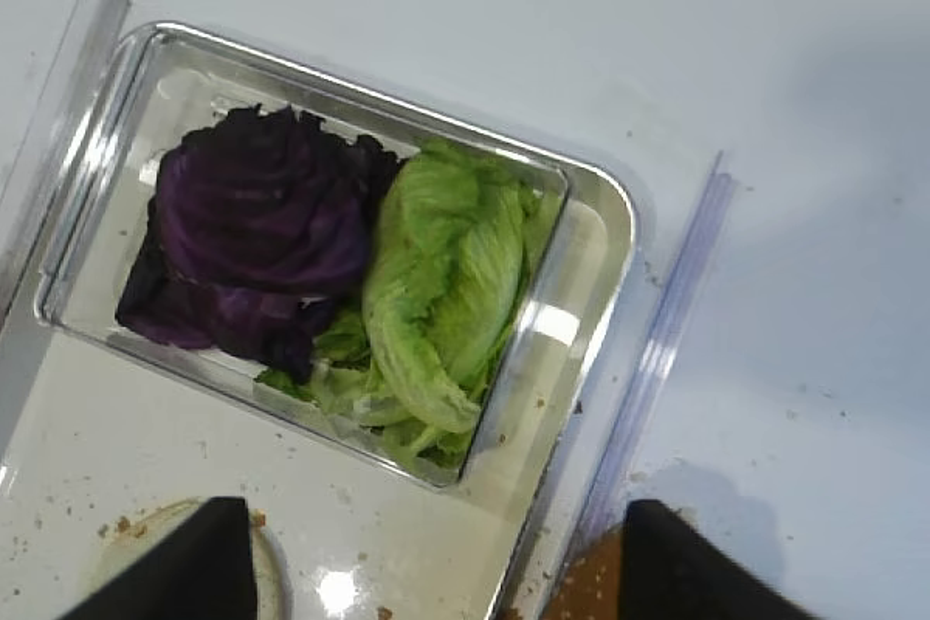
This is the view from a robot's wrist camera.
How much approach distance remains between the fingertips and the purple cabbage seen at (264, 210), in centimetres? Looks like 20.3 centimetres.
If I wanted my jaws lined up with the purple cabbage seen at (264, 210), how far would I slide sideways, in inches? Roughly 2.7 inches to the left for the purple cabbage seen at (264, 210).
